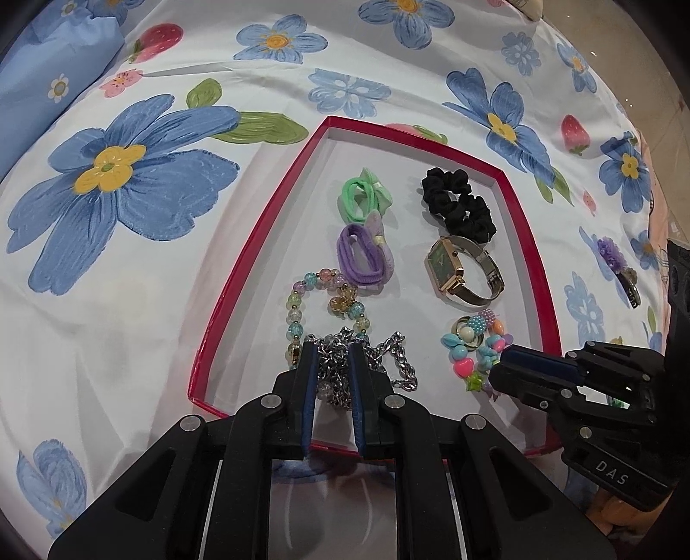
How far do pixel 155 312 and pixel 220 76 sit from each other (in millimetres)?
334

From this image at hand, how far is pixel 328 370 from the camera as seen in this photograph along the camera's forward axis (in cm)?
13.1

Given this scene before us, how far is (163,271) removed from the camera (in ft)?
0.460

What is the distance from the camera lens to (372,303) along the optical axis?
0.527 ft

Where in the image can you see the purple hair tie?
(365, 259)

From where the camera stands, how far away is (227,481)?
0.150ft

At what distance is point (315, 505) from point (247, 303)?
0.369ft

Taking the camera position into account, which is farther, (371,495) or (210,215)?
(210,215)

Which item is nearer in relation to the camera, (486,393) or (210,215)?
(486,393)

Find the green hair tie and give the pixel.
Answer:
[365, 198]

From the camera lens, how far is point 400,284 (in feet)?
0.566

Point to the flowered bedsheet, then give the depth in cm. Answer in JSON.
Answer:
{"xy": [130, 302], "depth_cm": 12.4}

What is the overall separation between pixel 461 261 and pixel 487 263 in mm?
23

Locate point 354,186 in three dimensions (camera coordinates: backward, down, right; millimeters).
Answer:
(-202, -78, 18)

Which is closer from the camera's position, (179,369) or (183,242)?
(179,369)

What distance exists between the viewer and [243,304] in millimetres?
143

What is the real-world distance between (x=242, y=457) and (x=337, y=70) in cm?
43.8

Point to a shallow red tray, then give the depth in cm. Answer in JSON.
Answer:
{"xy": [242, 276], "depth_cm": 13.7}

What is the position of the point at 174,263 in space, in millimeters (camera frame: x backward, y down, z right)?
(-145, -13, -99)

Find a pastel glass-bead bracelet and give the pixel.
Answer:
(302,302)

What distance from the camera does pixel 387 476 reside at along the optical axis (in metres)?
0.102

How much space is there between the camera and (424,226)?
8.18 inches
